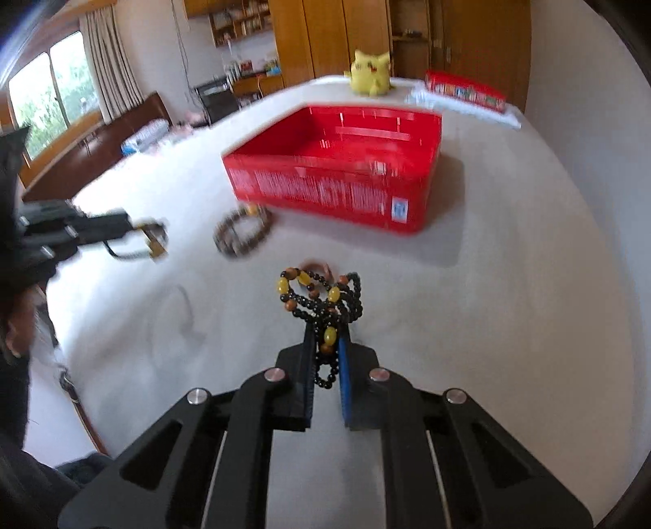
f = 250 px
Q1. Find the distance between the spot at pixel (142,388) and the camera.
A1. 0.159m

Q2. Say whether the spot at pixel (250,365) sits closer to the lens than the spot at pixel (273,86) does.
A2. yes

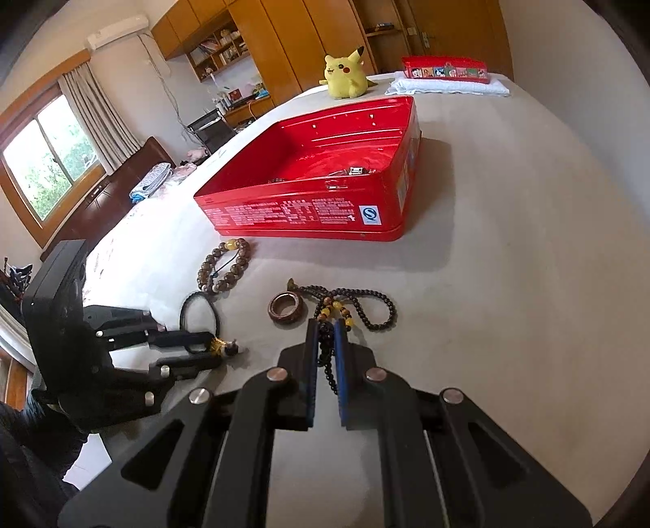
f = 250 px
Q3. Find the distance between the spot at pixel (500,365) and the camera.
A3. 0.115m

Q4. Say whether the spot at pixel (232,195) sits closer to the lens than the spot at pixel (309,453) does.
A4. no

